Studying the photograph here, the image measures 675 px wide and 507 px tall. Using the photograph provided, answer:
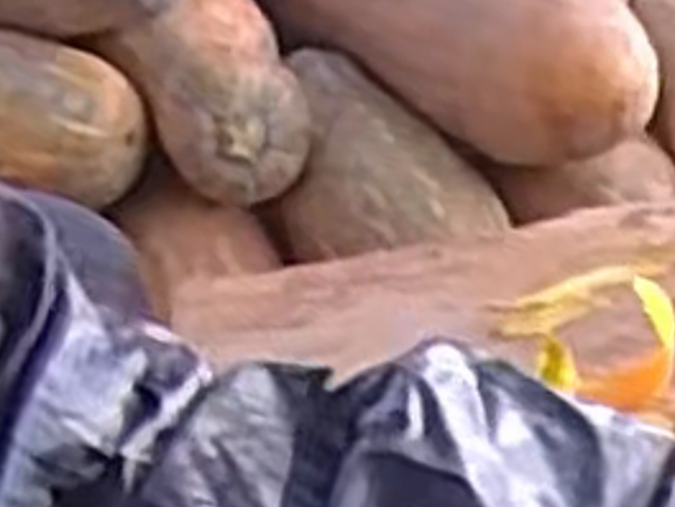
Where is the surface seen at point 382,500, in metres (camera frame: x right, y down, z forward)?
(0.007, 0.036, 0.274)

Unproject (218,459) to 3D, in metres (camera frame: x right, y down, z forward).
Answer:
(-0.019, 0.033, 0.302)

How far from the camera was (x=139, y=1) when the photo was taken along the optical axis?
1201 millimetres

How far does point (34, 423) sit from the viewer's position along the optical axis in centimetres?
30.5

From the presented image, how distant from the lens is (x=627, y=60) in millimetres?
1159

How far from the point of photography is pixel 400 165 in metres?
1.242

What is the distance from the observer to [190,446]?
0.302m

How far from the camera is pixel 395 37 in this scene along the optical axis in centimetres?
127.4

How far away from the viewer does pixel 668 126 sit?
1330 mm

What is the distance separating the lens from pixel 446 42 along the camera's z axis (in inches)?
47.93

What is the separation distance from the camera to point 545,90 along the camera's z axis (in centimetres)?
117.4

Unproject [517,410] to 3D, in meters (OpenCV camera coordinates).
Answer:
(0.029, 0.026, 0.301)
